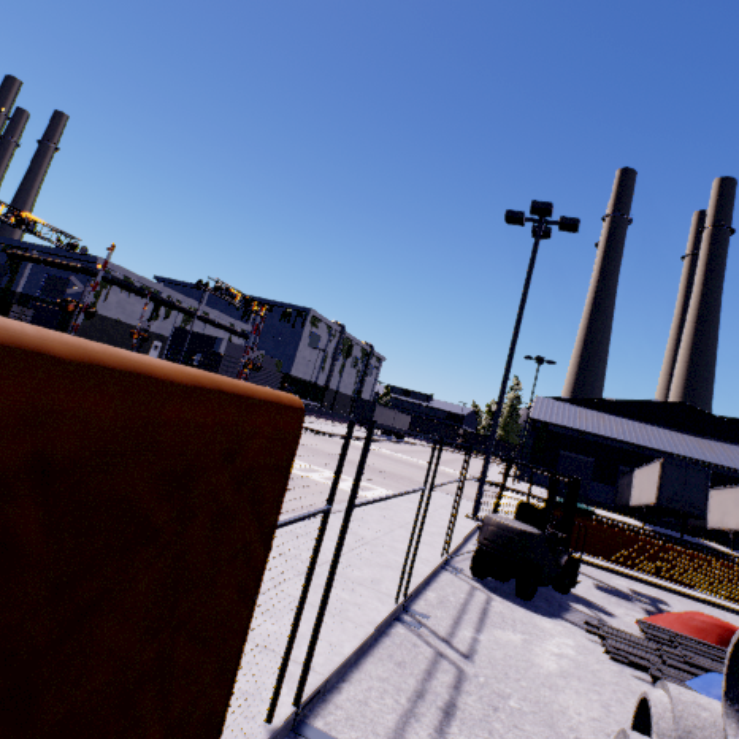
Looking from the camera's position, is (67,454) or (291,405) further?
(291,405)

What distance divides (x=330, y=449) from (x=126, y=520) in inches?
1098

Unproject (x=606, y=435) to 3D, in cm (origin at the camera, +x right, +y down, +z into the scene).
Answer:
(1893, 514, 4026)

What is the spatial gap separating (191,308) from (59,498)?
73556mm

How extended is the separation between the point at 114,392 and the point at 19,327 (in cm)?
30

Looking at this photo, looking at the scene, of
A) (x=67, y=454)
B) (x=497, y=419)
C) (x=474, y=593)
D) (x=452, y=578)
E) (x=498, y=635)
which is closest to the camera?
(x=67, y=454)

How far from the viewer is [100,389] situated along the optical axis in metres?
1.37

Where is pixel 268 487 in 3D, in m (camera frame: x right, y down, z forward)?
(-0.46, 0.54, 2.44)

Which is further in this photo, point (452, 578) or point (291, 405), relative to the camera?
point (452, 578)

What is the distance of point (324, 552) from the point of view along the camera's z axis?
26.4ft

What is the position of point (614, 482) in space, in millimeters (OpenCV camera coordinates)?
(21615, 9844, 44827)

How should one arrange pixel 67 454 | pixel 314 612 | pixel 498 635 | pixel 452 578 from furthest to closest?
pixel 452 578 > pixel 498 635 > pixel 314 612 > pixel 67 454

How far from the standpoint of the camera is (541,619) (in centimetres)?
819

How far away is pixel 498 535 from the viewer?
9148mm

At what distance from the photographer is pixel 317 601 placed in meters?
6.08

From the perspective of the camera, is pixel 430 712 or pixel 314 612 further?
pixel 314 612

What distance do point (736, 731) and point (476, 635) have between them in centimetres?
354

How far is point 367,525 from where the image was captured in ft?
35.3

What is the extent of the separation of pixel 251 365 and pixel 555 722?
38900mm

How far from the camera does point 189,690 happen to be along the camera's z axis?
217 centimetres

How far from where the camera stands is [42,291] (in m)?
58.1

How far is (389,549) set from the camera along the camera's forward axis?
9318 mm

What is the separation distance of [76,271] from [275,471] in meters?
61.5
